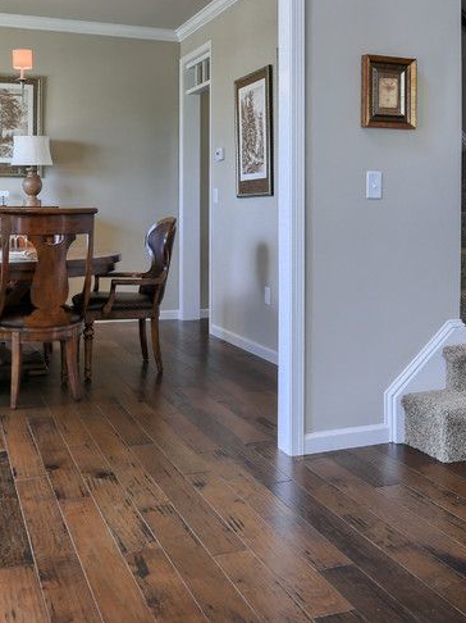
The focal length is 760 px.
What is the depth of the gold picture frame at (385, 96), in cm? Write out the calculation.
Opposite edges: (389, 56), (389, 128)
Actual size ≈ 30.8 cm
Size in the image = 128 − 56 = 72 px
Depth = focal length × actual size / size in the image = 760 × 30.8 / 72 = 325.1 cm
